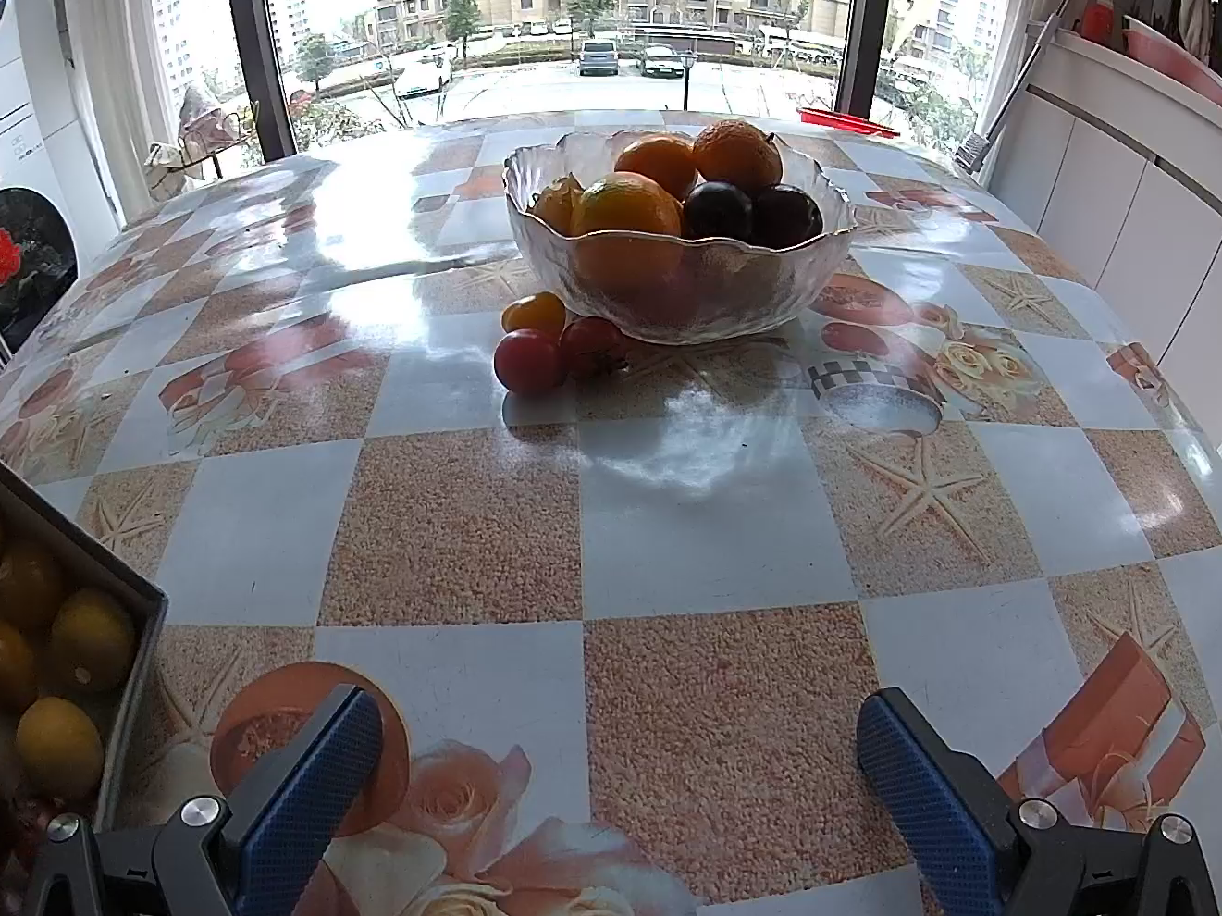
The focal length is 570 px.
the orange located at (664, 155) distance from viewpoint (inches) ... 7.4
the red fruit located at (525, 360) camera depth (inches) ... 6.4
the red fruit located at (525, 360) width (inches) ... 0.8
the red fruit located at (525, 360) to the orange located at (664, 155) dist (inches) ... 4.3
